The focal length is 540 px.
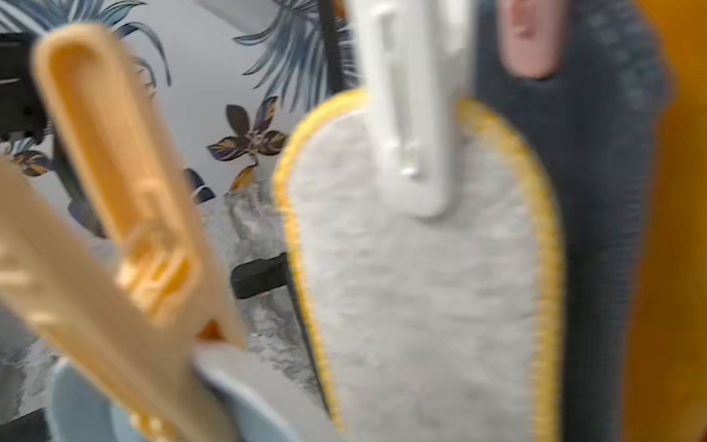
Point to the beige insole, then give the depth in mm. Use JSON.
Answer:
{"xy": [435, 308], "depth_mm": 112}

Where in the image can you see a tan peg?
[67,266]

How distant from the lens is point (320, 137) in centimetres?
11.1

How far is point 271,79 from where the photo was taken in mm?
815

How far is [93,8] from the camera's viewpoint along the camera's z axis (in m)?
0.657

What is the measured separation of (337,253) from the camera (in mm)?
117

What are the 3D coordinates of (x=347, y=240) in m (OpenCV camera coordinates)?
(-0.002, 0.004, 0.115)

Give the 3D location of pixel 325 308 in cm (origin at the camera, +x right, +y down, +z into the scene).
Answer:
(-0.7, 1.8, 12.2)

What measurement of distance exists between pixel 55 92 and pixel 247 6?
0.730 metres

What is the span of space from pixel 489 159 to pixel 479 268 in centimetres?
1.9

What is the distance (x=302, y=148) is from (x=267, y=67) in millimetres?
729

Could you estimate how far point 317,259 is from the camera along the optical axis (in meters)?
0.119

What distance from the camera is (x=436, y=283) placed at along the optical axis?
11.0 cm

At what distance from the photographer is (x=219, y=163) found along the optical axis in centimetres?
83.1

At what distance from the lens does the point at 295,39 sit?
31.74 inches
